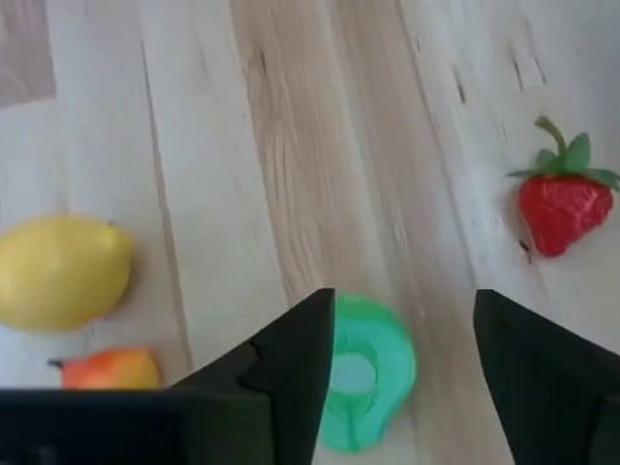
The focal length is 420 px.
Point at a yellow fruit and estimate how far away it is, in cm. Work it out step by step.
Pixel: (53, 269)
Endpoints: (53, 217), (53, 330)
Size in the image = 330 - 217 = 113 px
Real size ≈ 4.1 cm
Depth = focal length × real size / size in the image = 420 × 4.1 / 113 = 15.2 cm
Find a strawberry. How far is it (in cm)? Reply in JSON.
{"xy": [565, 191], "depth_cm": 15.0}
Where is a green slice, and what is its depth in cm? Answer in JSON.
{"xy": [372, 363], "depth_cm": 14.4}
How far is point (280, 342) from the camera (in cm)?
7.3
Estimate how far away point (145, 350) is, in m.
0.166
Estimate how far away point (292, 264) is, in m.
0.177
